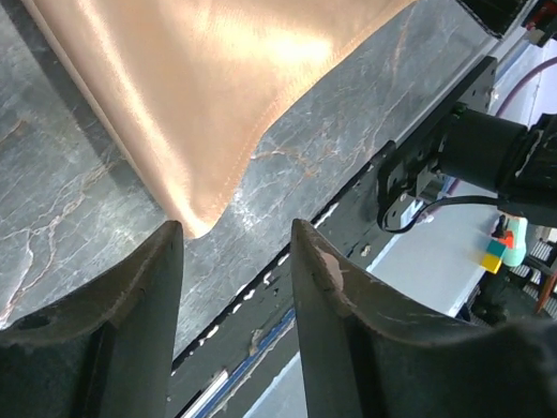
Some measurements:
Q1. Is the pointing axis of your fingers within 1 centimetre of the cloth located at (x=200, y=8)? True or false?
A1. False

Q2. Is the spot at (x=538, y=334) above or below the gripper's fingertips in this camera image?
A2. Below

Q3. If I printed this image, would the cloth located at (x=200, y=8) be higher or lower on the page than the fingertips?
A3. Higher

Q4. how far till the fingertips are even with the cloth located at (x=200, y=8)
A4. Approximately 3.3 inches

